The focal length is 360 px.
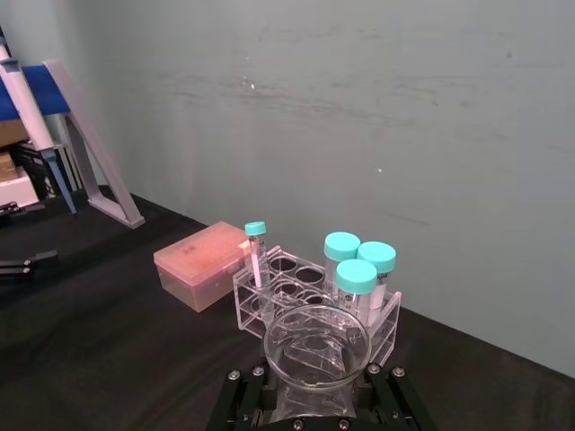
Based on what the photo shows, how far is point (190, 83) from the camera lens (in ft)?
3.08

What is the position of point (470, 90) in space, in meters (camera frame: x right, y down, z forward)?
(0.285, -0.196, 0.546)

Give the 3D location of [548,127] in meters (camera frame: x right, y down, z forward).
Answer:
(0.377, -0.127, 0.504)

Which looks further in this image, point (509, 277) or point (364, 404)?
point (509, 277)

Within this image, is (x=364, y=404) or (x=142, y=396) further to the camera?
(x=142, y=396)

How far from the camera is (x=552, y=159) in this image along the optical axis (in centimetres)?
51.5

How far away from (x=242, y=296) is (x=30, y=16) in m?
1.57

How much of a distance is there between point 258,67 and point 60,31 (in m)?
0.95

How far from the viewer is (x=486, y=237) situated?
24.32 inches

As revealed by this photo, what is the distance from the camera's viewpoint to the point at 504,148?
21.58 inches

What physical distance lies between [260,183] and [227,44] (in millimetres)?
337

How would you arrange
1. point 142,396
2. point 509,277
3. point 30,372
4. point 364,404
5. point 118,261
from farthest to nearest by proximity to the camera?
point 509,277 → point 118,261 → point 30,372 → point 142,396 → point 364,404

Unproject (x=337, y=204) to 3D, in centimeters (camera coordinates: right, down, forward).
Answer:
(11.3, -2.7, 79.1)

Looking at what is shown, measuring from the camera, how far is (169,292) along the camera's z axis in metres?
0.47

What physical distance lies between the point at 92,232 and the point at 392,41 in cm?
60.9

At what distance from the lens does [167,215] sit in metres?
0.67

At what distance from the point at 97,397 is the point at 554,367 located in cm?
73.4

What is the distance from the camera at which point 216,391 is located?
339 mm

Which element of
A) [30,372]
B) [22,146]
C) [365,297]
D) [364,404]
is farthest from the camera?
[22,146]

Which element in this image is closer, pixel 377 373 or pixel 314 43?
pixel 377 373

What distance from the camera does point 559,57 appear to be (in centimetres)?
46.8

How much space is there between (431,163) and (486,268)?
0.22 meters

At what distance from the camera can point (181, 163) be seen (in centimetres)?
111.1
